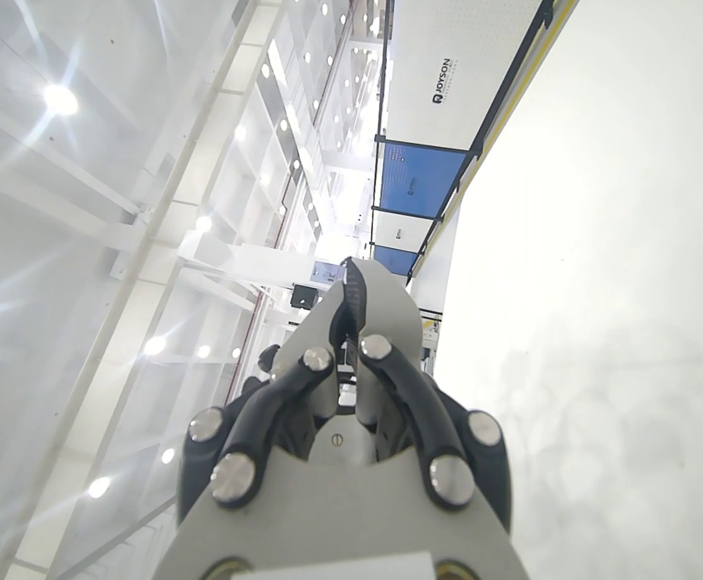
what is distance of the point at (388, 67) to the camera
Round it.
2.2 metres

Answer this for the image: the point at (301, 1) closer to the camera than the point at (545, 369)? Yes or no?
no

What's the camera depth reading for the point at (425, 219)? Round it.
3.8 metres

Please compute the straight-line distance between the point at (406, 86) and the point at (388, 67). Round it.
0.2 metres

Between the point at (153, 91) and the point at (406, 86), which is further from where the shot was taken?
the point at (153, 91)

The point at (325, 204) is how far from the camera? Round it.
8.7 metres

